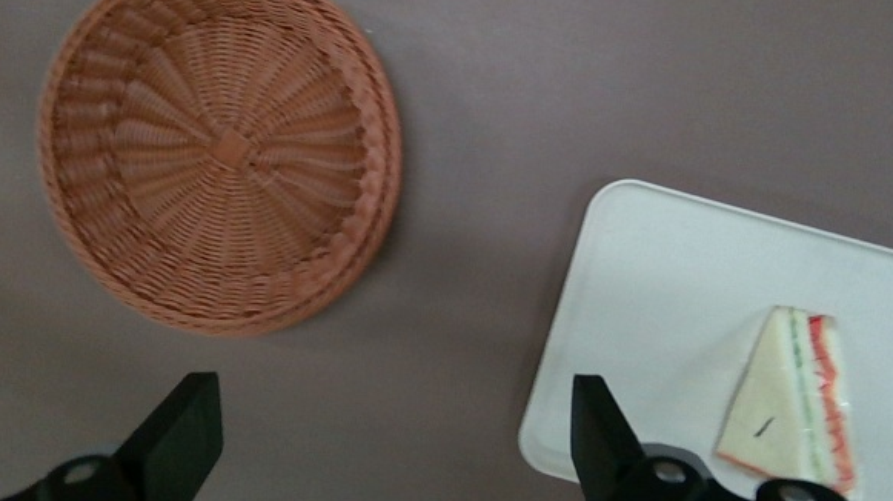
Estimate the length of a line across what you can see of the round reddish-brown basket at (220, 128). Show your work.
True span ≈ 29.0 cm
Edge pixels: (39, 145), (400, 145)
Span in pixels = 400 - 39 = 361 px
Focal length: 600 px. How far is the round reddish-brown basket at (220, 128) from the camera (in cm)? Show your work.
Distance from the camera = focal length * true span / span in pixels = 600 * 29.0 / 361 = 48.2 cm
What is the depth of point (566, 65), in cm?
48.7
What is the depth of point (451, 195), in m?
0.505
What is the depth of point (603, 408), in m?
0.126
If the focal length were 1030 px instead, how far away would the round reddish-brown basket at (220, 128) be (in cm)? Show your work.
Distance from the camera = focal length * true span / span in pixels = 1030 * 29.0 / 361 = 82.7 cm
